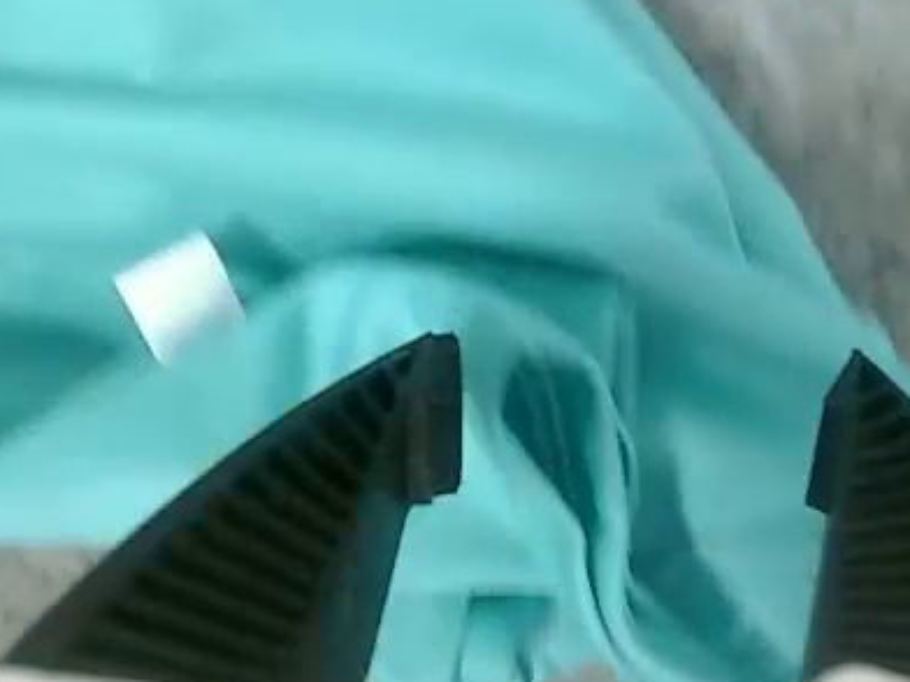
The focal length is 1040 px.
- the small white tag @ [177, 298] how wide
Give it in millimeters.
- 17 millimeters
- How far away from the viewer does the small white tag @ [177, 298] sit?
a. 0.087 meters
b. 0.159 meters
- b
